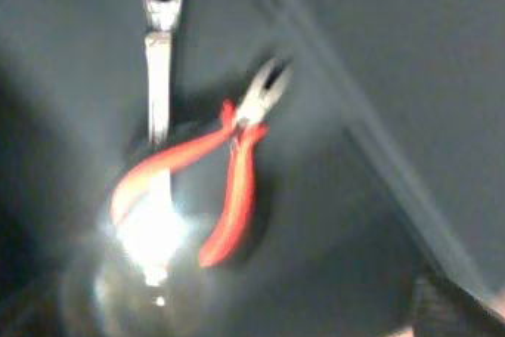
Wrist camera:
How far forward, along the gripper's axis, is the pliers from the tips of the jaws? The pliers is 13.3 cm ahead.
